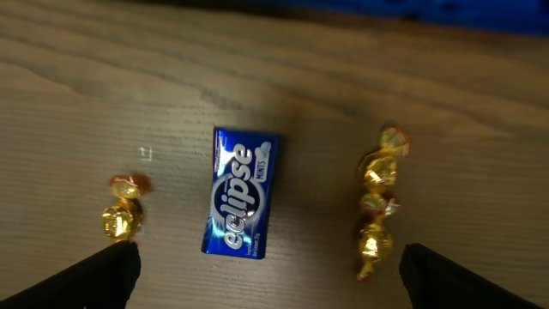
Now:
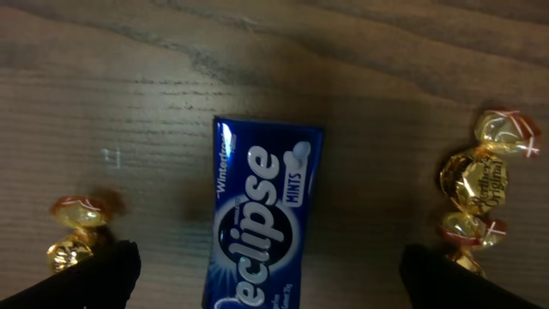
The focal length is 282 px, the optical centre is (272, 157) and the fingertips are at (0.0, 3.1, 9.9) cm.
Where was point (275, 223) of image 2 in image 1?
[249, 191]
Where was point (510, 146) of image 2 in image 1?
[396, 149]
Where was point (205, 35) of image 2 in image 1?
[210, 78]
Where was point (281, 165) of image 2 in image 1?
[253, 155]
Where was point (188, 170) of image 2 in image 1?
[195, 162]
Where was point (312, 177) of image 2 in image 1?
[273, 164]
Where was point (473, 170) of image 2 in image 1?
[375, 163]
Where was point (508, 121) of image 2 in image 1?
[396, 134]
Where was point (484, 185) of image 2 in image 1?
[381, 173]
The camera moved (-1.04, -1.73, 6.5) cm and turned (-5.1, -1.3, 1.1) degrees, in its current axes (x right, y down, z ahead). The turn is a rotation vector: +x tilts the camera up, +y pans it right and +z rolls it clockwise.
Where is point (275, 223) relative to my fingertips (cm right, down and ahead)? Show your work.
Match in image 1: (249, 191)
Lens distortion: small
With the camera's turn undone = (249, 191) rotated by (5.1, 1.3, -1.1) degrees = (256, 166)
Parallax in y = 166 - 223 = -57 px
Pixels from centre = 166 - 157 = 9 px
Depth = (focal length * move down - pixels from centre * move ahead) / parallax = (282 * (-1.73) - 9 * 6.5) / (-57) = (-487.86 - 58.5) / (-57) = -546.36 / (-57) = 9.6 cm
Right of the camera = (x - centre x) * depth / focal length = (275 - 272) * 9.6 / 282 = 0.1 cm
Down from the camera = (y - centre y) * depth / focal length = (223 - 157) * 9.6 / 282 = 2.2 cm
Offset = (right, down, depth) - fingertips = (0.1, 2.2, 9.6) - (0.0, 3.1, 9.9) = (0.1, -0.9, -0.3) cm
Would the fingertips close on that exact spot? yes
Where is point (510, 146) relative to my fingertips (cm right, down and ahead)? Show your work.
Match in image 1: (396, 149)
Lens distortion: small
With the camera's turn undone = (396, 149) rotated by (5.1, 1.3, -1.1) degrees = (404, 121)
Parallax in x = 404 - 510 = -106 px
Pixels from centre = 404 - 272 = 132 px
Depth = (focal length * move right - pixels from centre * move ahead) / parallax = (282 * (-1.04) - 132 * 6.5) / (-106) = (-293.28 - 858) / (-106) = -1151.28 / (-106) = 10.9 cm
Right of the camera = (x - centre x) * depth / focal length = (510 - 272) * 10.9 / 282 = 9.2 cm
Down from the camera = (y - centre y) * depth / focal length = (146 - 157) * 10.9 / 282 = -0.4 cm
Offset = (right, down, depth) - fingertips = (9.2, -0.4, 10.9) - (0.0, 3.1, 9.9) = (9.2, -3.5, 1.0) cm
Would the fingertips close on that exact spot? no
